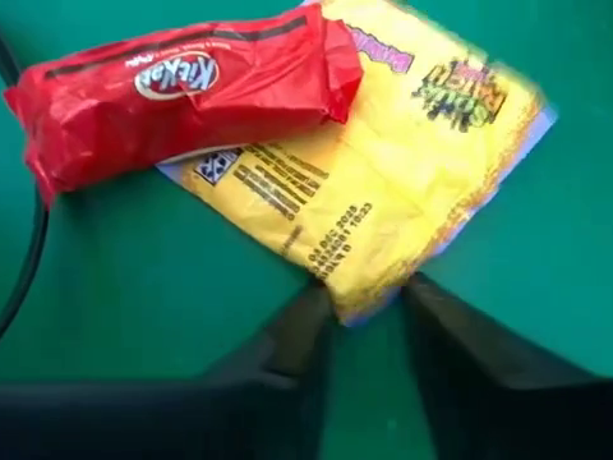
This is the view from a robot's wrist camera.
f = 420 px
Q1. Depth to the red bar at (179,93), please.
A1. Looks like 86 millimetres.

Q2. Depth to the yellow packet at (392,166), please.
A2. Looks like 95 millimetres.

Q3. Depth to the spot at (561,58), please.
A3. Looks like 103 millimetres.

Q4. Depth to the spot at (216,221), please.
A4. Looks like 101 millimetres.

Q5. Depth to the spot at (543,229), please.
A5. Looks like 97 millimetres.

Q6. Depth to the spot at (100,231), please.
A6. Looks like 103 millimetres.

